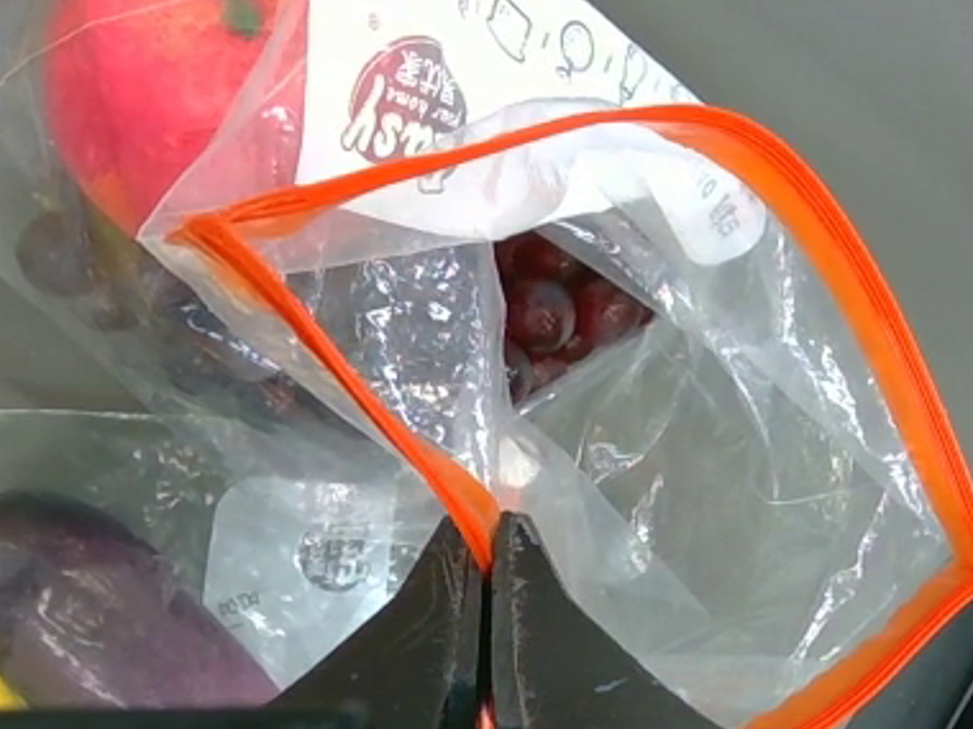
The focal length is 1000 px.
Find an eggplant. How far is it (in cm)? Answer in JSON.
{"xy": [67, 602], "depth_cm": 24.5}
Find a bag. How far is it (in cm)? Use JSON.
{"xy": [267, 134], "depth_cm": 14.3}
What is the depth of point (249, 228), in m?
0.14
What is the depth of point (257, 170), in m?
0.14
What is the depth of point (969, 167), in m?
0.36
